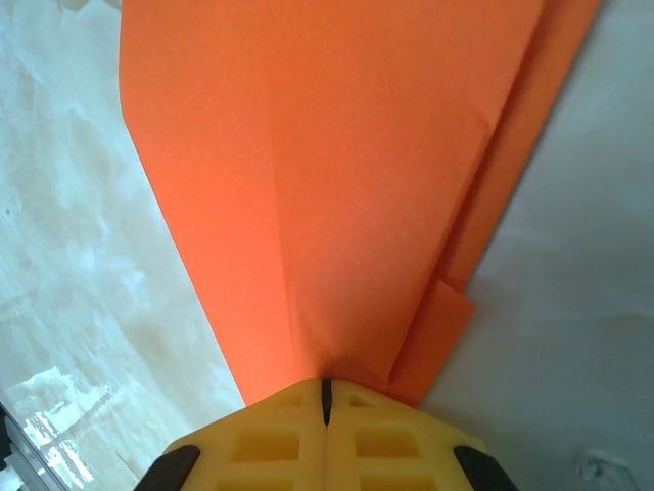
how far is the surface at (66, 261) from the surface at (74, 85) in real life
71 mm
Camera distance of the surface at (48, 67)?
127 mm
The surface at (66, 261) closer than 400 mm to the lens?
Yes
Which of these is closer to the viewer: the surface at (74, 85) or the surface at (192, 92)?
The surface at (192, 92)
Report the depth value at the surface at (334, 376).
89 mm
